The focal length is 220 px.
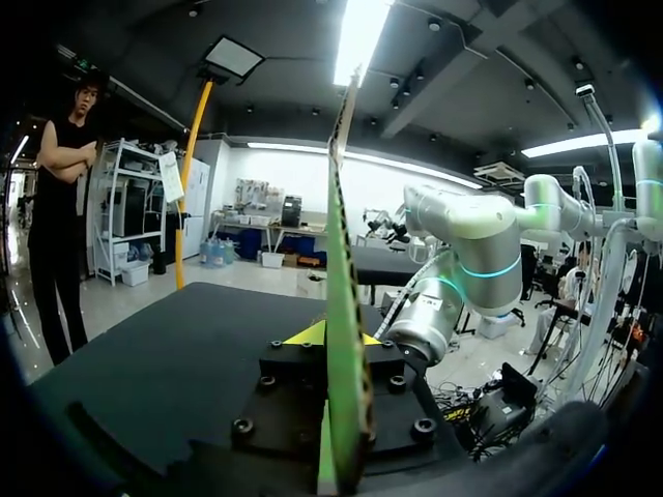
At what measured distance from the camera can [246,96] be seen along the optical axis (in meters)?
3.468

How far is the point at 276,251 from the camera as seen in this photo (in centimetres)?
436.8

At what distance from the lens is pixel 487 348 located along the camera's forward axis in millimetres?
1610

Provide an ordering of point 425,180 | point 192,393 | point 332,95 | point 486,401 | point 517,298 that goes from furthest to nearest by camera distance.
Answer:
1. point 425,180
2. point 332,95
3. point 486,401
4. point 517,298
5. point 192,393

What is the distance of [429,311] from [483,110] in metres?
4.129

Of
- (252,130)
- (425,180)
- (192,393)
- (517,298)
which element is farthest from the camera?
(425,180)

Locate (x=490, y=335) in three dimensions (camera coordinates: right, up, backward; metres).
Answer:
(1.729, -1.027, -1.786)

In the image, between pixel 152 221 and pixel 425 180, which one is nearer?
pixel 152 221

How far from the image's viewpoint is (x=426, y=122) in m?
3.698

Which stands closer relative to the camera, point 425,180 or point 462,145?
point 462,145

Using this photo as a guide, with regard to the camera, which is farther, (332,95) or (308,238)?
(308,238)

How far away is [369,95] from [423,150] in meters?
1.902

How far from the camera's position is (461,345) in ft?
5.640

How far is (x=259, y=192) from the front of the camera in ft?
15.500

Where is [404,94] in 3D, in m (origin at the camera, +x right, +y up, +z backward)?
(1.112, 2.314, -2.716)

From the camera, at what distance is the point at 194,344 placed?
1.144 feet

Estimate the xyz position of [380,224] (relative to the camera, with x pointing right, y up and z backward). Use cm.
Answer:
(48.1, 19.0, -218.0)

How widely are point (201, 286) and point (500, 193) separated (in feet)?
23.094

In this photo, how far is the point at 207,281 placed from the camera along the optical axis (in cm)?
268.0

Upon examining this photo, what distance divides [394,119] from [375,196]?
1909 mm

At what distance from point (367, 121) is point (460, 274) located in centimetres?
484.8

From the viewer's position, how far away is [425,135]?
4271mm

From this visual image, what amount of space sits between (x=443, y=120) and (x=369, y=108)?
4.954 ft
